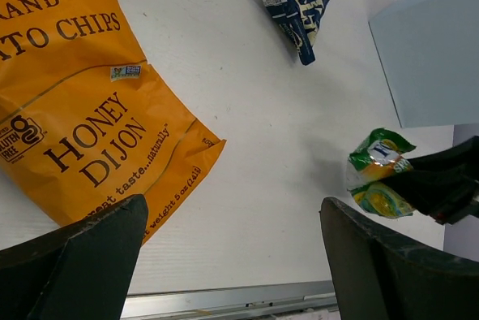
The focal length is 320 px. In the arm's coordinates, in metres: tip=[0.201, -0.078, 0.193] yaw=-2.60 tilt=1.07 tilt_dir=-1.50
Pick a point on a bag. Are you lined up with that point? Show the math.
Bag: pixel (90, 131)
Spot straight below the gripper: (134, 190)
Error right in the image ≈ -0.033 m
Error up in the image ≈ 0.044 m
Image right, in the arm's axes = (cos(yaw), sin(yaw)) = (cos(-2.60), sin(-2.60)) = (-0.857, -0.516)
Image up, in the arm's axes = (-sin(yaw), cos(yaw)) = (0.516, -0.857)
Move = error right × image right + error up × image up = -0.033 × (-0.857, -0.516) + 0.044 × (0.516, -0.857) = (0.051, -0.021) m
New position = tip + move = (0.201, -0.078) + (0.051, -0.021) = (0.252, -0.099) m
Distance to move = √(0.051² + (-0.021)²) = 0.055 m
Lined up (within 0.02 m)? 0.055 ≥ 0.02, so no
